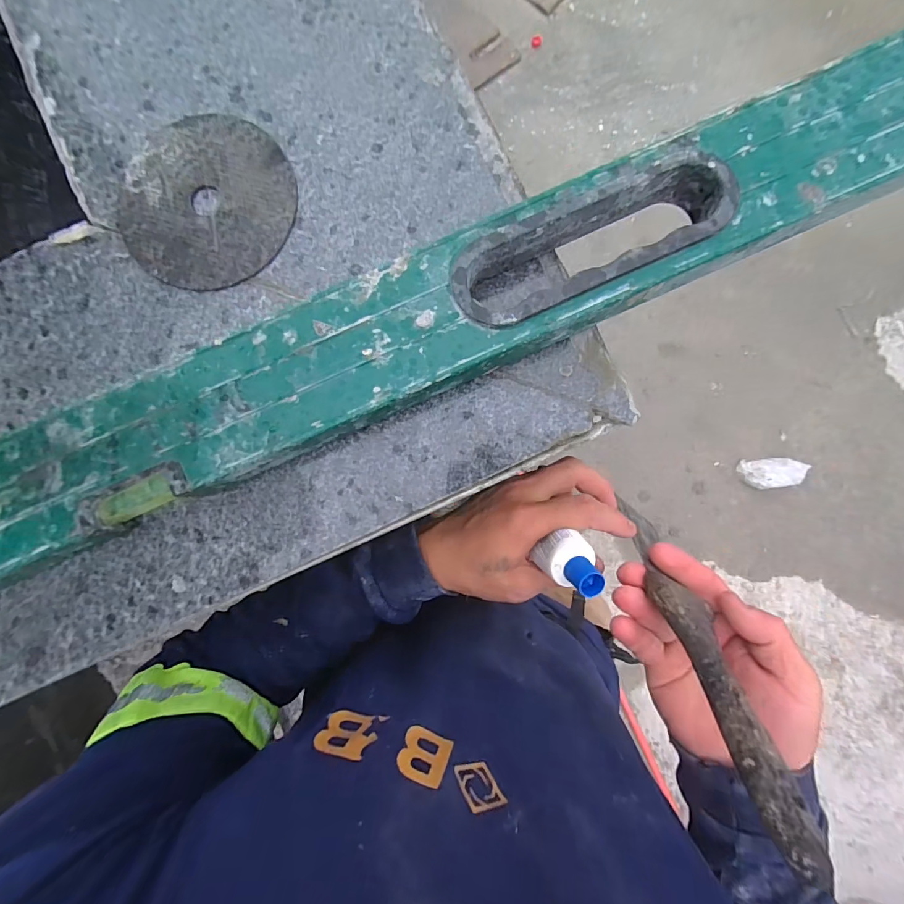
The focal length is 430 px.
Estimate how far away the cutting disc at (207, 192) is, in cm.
21.5
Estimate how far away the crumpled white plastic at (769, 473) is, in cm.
131.5
